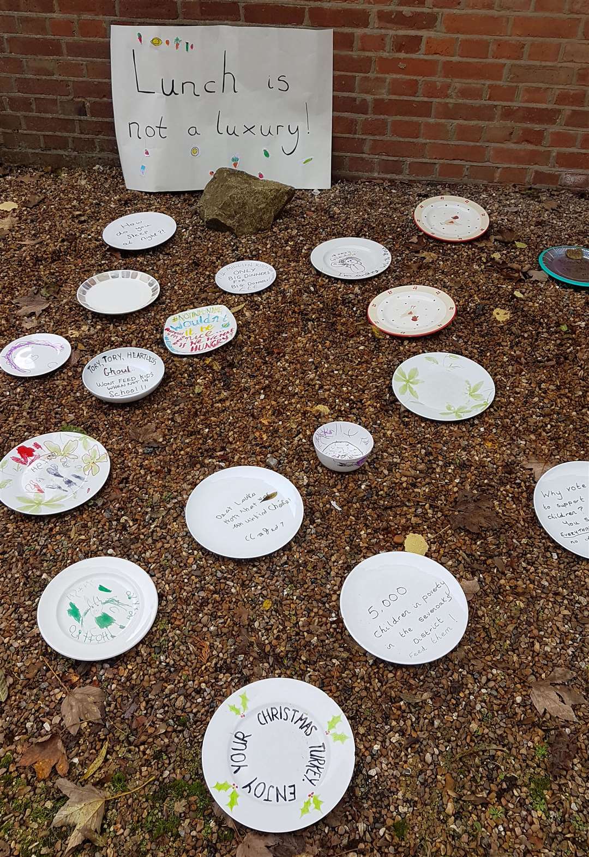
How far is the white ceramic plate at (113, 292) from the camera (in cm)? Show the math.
Edge pixels: (76, 299), (159, 285)
Actual span ~ 39.2 cm
Span in the image = sqrt((159 - 76)**2 + (299 - 285)**2) = 84 px
Focal length ~ 620 px
Depth = focal length * actual span / span in the image = 620 * 39.2 / 84 = 289.3 cm
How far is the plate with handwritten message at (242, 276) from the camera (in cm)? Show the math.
Edge pixels: (215, 277), (276, 277)
Actual span ~ 29.4 cm
Span in the image = 276 - 215 = 61 px
Depth = focal length * actual span / span in the image = 620 * 29.4 / 61 = 298.8 cm
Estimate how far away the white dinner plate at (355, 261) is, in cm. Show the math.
Edge pixels: (309, 258), (391, 258)
Actual span ~ 40.5 cm
Span in the image = 391 - 309 = 82 px
Depth = focal length * actual span / span in the image = 620 * 40.5 / 82 = 306.2 cm
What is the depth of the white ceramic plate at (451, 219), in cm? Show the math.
Edge pixels: (413, 219), (489, 219)
Actual span ~ 40.0 cm
Span in the image = 489 - 413 = 76 px
Depth = focal length * actual span / span in the image = 620 * 40.0 / 76 = 326.3 cm
